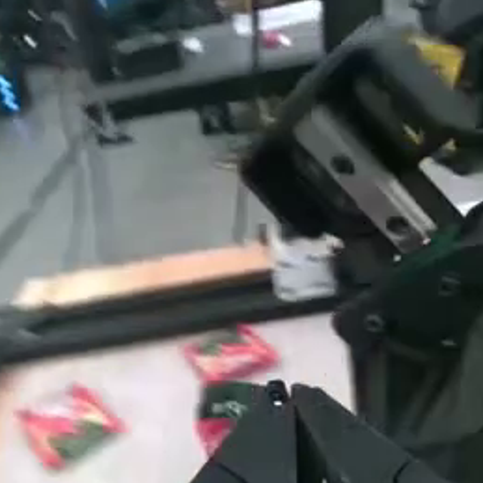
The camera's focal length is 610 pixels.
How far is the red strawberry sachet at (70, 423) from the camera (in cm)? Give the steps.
Real size ~ 6.5 cm
Edge pixels: (29, 444), (104, 407)
Size in the image = sqrt((104 - 29)**2 + (444 - 407)**2) = 84 px
Distance = focal length * real size / size in the image = 610 * 6.5 / 84 = 47.2 cm
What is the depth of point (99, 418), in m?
0.49
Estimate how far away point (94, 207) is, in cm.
335.8
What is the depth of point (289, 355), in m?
0.52
